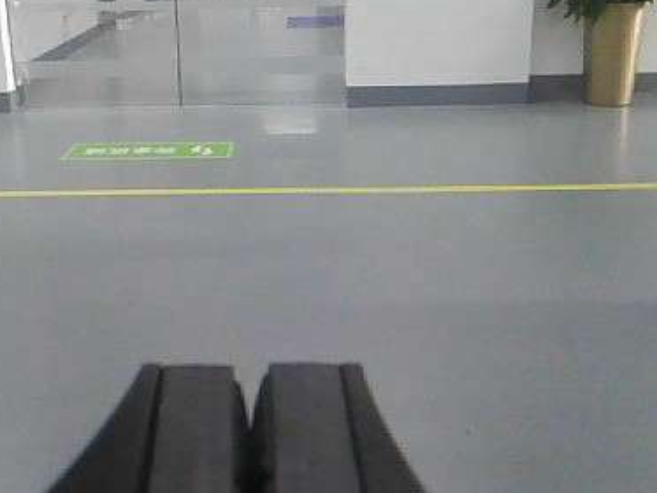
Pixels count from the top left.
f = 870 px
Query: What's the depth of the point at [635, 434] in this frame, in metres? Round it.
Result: I'd say 1.8 m.
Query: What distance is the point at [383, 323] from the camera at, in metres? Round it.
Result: It's about 2.2 m away.
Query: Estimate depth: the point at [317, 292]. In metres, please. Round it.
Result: It's 2.4 m away.
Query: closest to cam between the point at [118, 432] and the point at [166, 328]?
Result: The point at [118, 432] is closest.
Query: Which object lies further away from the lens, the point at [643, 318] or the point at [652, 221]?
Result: The point at [652, 221] is further away.
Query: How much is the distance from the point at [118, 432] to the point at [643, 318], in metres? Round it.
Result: About 2.3 m.
